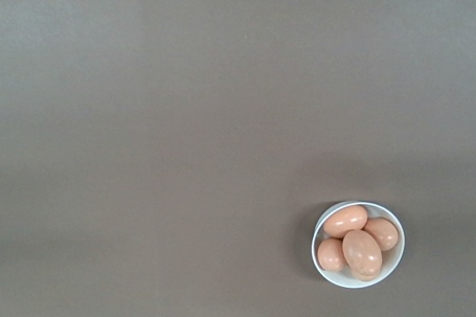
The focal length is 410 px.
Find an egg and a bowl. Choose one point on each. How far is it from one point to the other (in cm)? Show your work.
Egg: pixel (349, 219), depth ~ 51.4 cm
Bowl: pixel (344, 279), depth ~ 53.3 cm
Difference across the image ~ 8.1 cm
Depth difference = 53.3 - 51.4 = 1.9 cm
Distance = sqrt(difference across the image**2 + depth difference**2) = sqrt(8.1**2 + 1.9**2) = 8.3 cm
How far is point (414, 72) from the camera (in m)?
0.502
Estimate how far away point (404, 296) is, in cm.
58.9
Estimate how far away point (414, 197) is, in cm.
54.7
